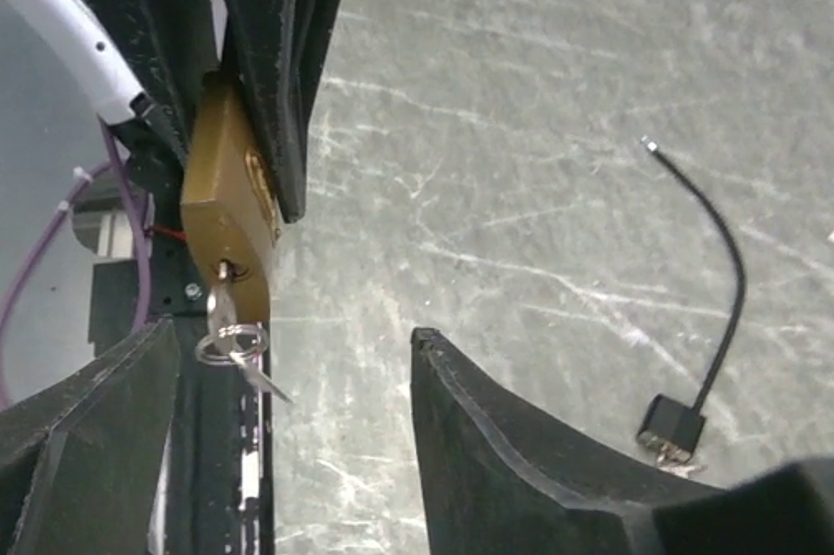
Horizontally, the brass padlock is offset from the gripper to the left.
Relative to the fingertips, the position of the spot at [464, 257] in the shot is higher.
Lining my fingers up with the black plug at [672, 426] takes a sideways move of 0.24 m to the right.
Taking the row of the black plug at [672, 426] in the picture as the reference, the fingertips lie above it.
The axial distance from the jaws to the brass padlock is 0.04 m.
